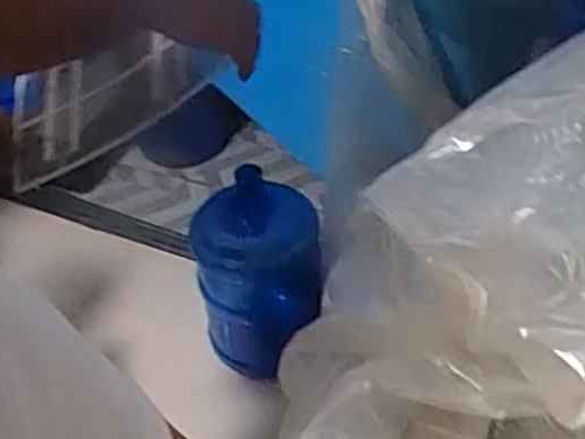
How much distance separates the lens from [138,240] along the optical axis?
208.4cm

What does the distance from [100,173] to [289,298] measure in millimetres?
794

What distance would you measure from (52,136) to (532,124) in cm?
65.1

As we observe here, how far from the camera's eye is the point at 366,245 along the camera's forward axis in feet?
2.112

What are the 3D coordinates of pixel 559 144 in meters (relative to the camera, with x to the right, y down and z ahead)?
(0.219, -0.061, 0.625)

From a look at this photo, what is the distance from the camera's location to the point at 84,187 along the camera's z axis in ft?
6.871

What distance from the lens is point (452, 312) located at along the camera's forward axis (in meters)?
0.564

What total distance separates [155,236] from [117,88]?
1.142 metres

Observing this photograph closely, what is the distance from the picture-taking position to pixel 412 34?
134.0 centimetres

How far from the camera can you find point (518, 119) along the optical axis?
68.0 centimetres

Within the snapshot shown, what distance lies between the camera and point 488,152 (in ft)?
2.245

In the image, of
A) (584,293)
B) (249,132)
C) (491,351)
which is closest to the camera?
(584,293)

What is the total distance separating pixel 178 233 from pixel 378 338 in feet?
4.904

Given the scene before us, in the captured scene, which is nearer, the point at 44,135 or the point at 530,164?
the point at 530,164

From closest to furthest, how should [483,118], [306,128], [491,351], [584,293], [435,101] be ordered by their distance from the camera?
[584,293]
[491,351]
[483,118]
[435,101]
[306,128]

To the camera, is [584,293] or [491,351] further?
[491,351]

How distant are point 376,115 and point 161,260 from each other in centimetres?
89.4

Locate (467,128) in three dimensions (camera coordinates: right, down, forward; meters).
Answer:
(0.163, -0.084, 0.714)

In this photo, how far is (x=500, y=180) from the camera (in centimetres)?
64.4

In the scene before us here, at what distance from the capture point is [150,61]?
36.38 inches

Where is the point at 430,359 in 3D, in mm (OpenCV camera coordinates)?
(103, 105, 574)

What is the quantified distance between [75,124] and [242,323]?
705 mm

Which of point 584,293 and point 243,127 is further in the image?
point 243,127
